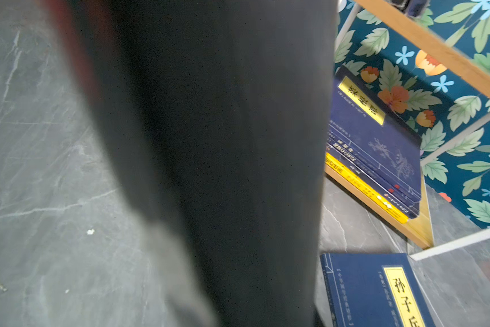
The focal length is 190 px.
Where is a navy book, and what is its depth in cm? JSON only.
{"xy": [376, 300], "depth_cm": 22.1}
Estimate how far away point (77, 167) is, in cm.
18.7
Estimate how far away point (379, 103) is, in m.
0.323
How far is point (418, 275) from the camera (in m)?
0.286
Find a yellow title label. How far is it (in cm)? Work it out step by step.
Position in the image: (352, 90)
Endpoints: (341, 81), (383, 121)
Span in the image = √((383 - 341)² + (121 - 81)²) = 58 px
Actual span ≈ 9.1 cm
Distance = focal length · actual span / span in the image = 190 · 9.1 / 58 = 29.8 cm
